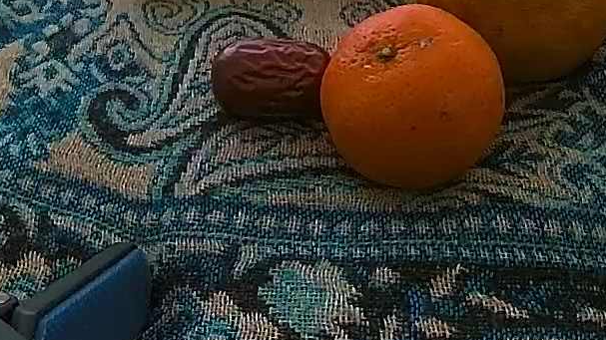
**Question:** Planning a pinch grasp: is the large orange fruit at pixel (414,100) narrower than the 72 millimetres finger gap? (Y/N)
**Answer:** Y

